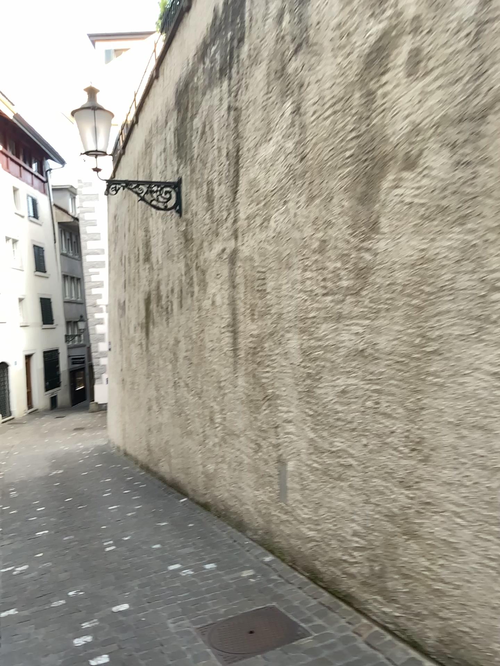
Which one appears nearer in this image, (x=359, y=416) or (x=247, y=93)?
(x=359, y=416)

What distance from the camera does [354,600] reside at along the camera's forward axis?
3027 mm

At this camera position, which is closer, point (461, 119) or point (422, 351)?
point (461, 119)

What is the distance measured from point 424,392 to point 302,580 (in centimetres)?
183

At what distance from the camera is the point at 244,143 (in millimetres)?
4551

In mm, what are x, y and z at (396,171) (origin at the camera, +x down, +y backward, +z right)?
(-721, -2590, 688)

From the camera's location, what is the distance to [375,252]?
2.75m

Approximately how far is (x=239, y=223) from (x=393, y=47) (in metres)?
2.22

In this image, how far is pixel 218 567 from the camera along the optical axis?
3.94 meters

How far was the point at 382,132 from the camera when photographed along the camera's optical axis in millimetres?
2684

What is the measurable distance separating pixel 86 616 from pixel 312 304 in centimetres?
238

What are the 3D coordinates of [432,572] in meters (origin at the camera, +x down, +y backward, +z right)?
(1.06, -2.38, 0.79)

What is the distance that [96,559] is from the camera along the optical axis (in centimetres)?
444

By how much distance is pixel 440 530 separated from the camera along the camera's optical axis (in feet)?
7.64

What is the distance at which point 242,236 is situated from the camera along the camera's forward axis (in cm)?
458

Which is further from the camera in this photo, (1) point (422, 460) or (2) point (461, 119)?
(1) point (422, 460)

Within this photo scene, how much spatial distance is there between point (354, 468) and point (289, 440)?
33.3 inches

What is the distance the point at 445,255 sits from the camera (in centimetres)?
226

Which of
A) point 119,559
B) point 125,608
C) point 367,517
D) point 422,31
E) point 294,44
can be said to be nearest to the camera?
point 422,31

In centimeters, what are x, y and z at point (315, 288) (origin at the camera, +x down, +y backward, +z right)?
(-22, -336, 40)

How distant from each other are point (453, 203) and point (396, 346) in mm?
711

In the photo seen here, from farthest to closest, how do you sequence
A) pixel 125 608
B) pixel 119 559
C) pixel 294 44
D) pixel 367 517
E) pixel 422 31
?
pixel 119 559
pixel 294 44
pixel 125 608
pixel 367 517
pixel 422 31

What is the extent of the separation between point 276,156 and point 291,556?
2806mm
